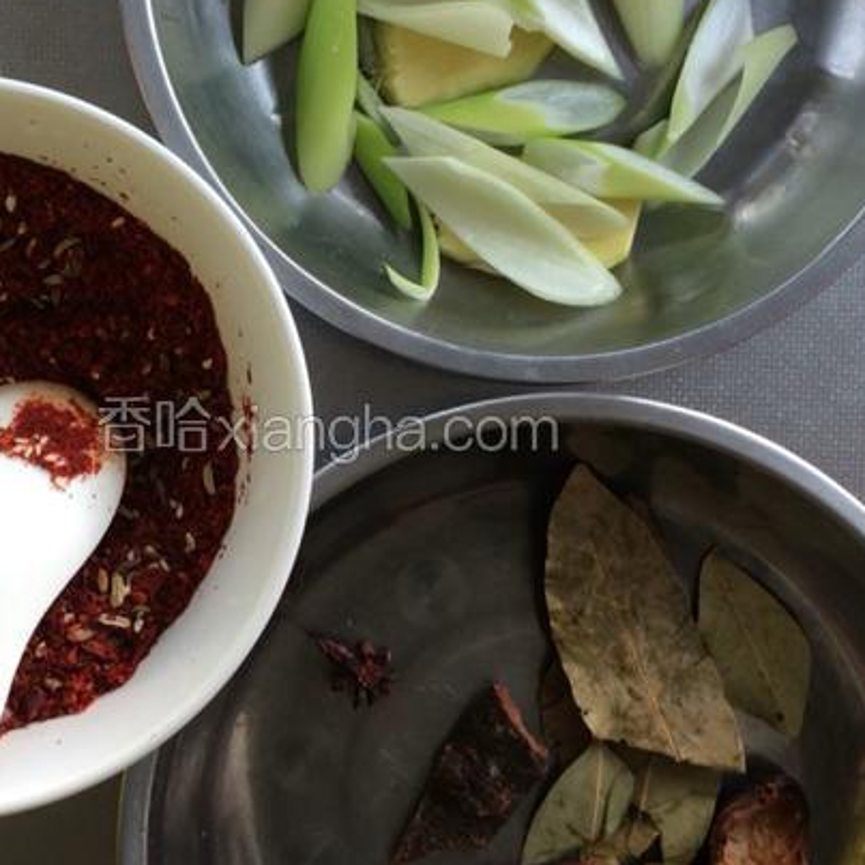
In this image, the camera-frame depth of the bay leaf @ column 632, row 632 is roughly 51.3 centimeters.
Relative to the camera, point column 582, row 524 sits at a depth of 51.2 centimeters.
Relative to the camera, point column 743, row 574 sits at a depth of 52.0 centimeters.
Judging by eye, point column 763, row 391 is 52.9 centimeters from the camera.
